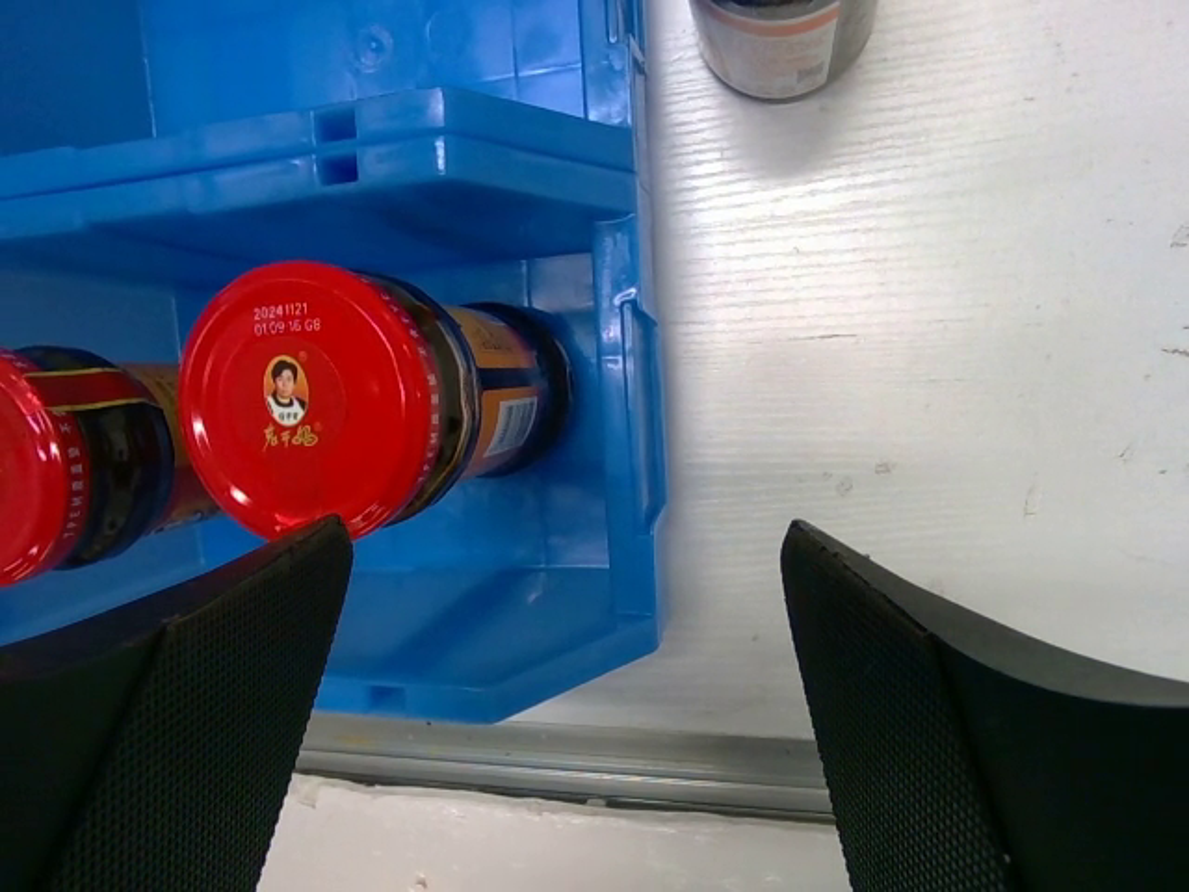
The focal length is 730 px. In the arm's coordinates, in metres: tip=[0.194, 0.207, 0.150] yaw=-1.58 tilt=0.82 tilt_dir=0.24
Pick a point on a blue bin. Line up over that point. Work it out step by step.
Blue bin: at (448, 147)
Going straight down, the gripper lands at: (647, 481)
Gap right in the image ~ -0.039 m
Gap up in the image ~ 0.089 m
Image right, in the arm's axes = (cos(yaw), sin(yaw)) = (cos(-1.58), sin(-1.58)) = (-0.009, -1.000)
Image up, in the arm's axes = (-sin(yaw), cos(yaw)) = (1.000, -0.009)
Move = gap right * image right + gap up * image up = -0.039 * (-0.009, -1.000) + 0.089 * (1.000, -0.009) = (0.089, 0.038) m
New position = tip + move = (0.194, 0.207) + (0.089, 0.038) = (0.283, 0.245) m
Length of the move = sqrt(0.089**2 + 0.038**2) = 0.097 m
Lined up already (within 0.02 m)? 0.097 >= 0.02, so no
